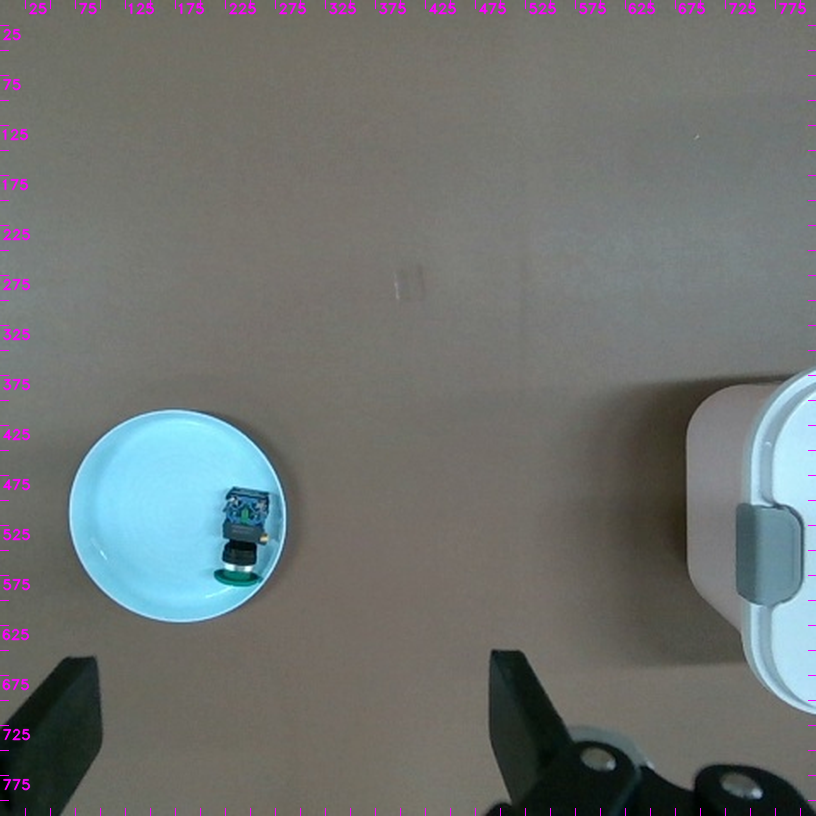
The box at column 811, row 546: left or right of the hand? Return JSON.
{"estimate": "right"}
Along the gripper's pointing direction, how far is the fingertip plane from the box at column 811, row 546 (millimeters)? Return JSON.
{"estimate_mm": 248}
